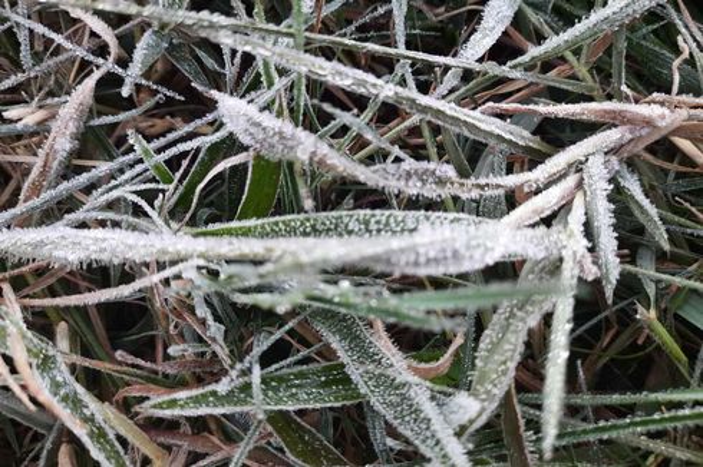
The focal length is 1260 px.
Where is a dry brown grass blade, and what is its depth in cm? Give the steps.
Location: (66, 121)
Edges: (20, 224), (104, 23)
Apparent span = √((104 - 20)² + (224 - 23)²) = 218 px
Physical span ≈ 4.7 cm
Depth = focal length · physical span / apparent span = 1260 · 4.7 / 218 = 27.2 cm
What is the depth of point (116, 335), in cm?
28.3
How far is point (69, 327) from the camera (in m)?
0.28
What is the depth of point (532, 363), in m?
0.27
